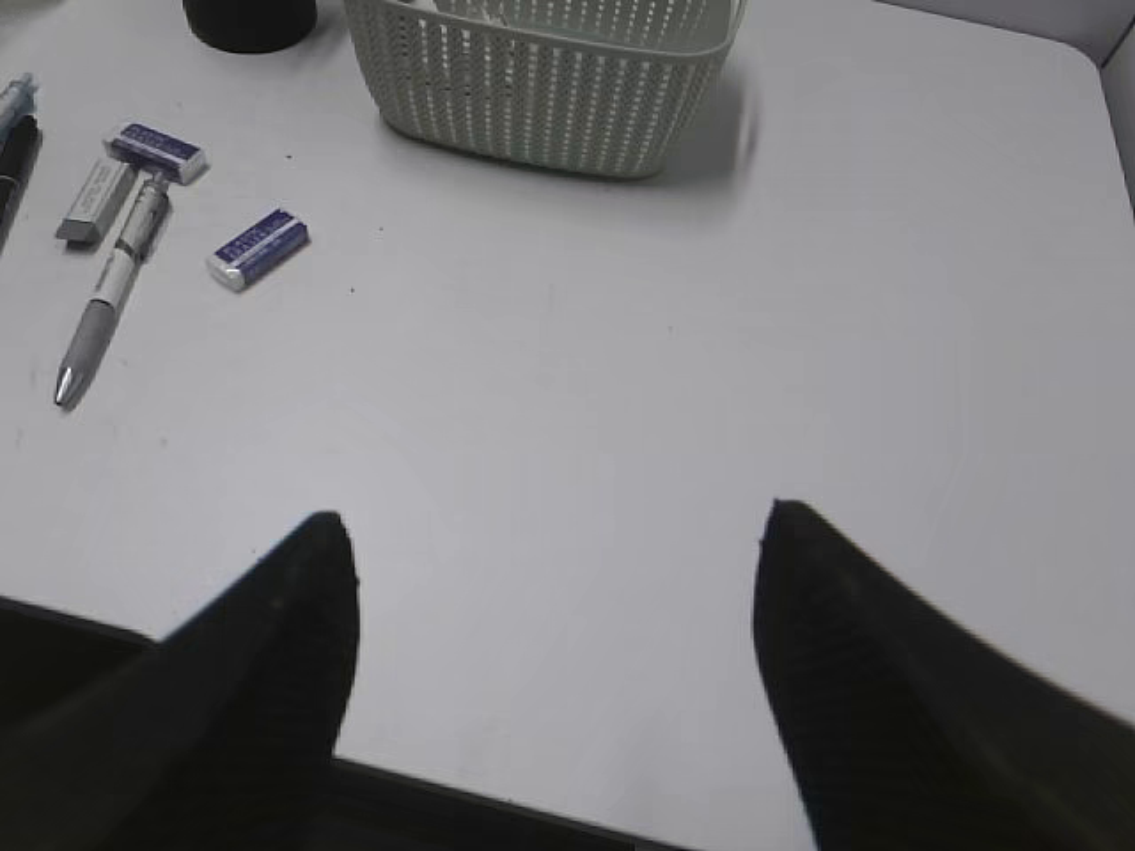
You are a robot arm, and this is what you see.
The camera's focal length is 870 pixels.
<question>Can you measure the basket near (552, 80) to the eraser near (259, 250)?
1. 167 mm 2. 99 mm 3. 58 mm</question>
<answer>1</answer>
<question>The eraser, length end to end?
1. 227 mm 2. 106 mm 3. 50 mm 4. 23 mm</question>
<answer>3</answer>
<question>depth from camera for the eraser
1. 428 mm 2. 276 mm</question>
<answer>1</answer>
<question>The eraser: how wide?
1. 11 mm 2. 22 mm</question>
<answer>2</answer>
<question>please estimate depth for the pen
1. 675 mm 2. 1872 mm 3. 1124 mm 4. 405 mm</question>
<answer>4</answer>
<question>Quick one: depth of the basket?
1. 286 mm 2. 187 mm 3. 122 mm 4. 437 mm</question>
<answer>4</answer>
